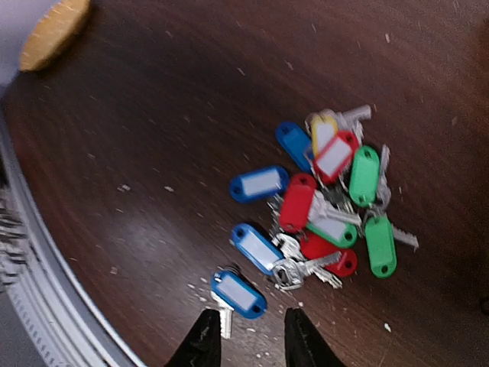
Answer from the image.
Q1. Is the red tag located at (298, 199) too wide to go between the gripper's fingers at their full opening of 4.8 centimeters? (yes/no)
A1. no

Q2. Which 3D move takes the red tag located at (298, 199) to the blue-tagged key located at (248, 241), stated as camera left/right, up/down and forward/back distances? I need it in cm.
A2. left: 3.7, then down: 3.3, then forward: 0.5

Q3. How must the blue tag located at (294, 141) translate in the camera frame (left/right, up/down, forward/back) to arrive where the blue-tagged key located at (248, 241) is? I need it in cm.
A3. left: 3.8, then down: 8.0, then back: 1.2

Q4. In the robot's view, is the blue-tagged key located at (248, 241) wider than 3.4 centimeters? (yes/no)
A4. no

